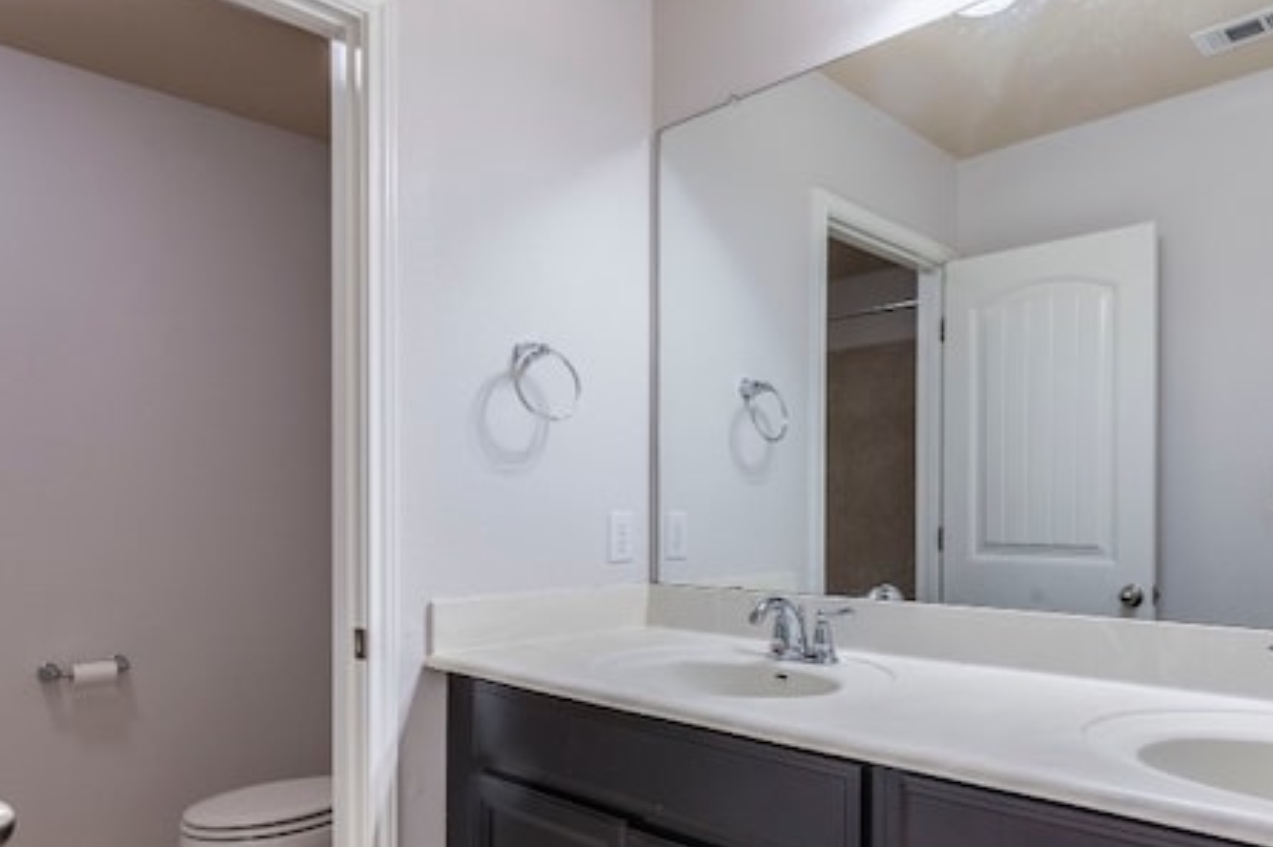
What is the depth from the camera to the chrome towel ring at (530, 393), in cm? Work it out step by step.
Edges: (544, 341), (544, 422)
Real size across the view ≈ 16.1 cm
Apparent size = 422 - 341 = 81 px
Focal length ≈ 940 px
Depth = focal length · real size / apparent size = 940 · 16.1 / 81 = 186.8 cm
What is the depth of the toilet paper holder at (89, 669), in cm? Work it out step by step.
Edges: (35, 676), (131, 666)
Real size across the view ≈ 25.8 cm
Apparent size = √((131 - 35)² + (676 - 666)²) = 97 px
Depth = focal length · real size / apparent size = 940 · 25.8 / 97 = 250.0 cm
